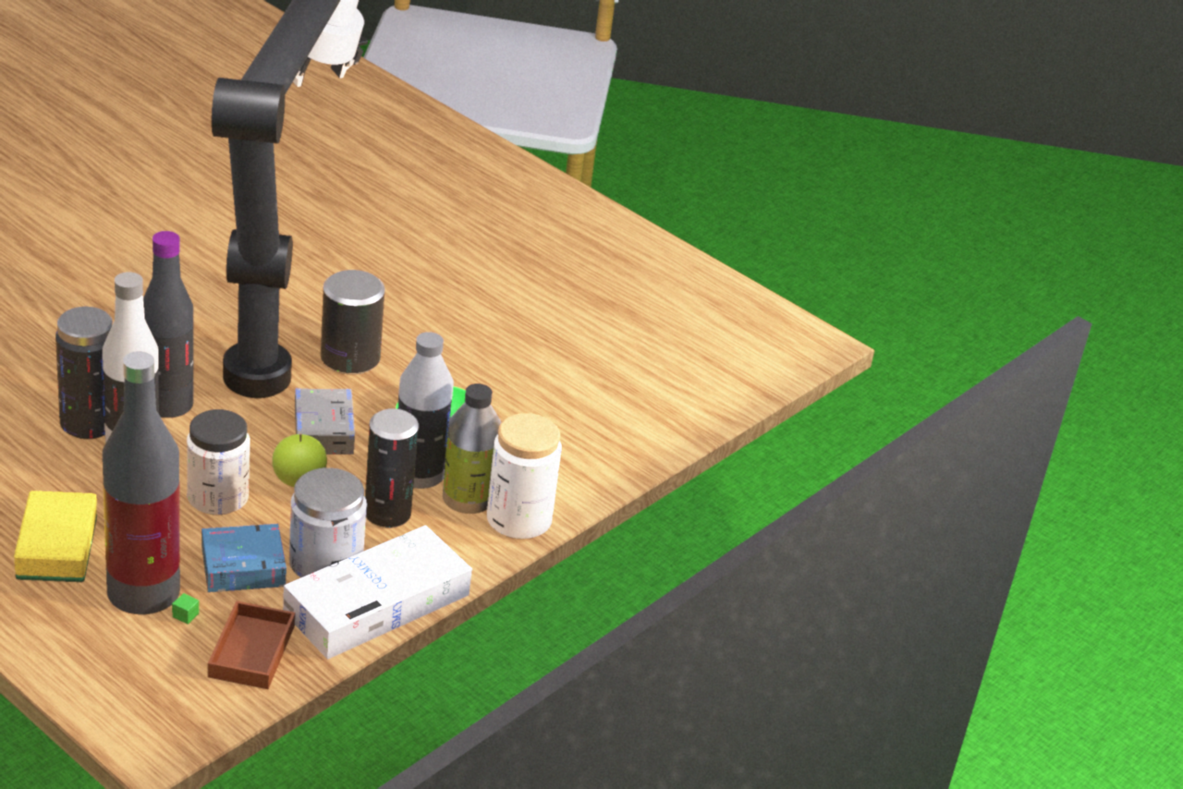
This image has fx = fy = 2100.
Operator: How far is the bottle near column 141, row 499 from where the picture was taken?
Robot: approx. 2.10 m
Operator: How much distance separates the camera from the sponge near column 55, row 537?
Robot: approx. 2.22 m
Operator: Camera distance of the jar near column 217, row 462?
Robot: approx. 2.28 m
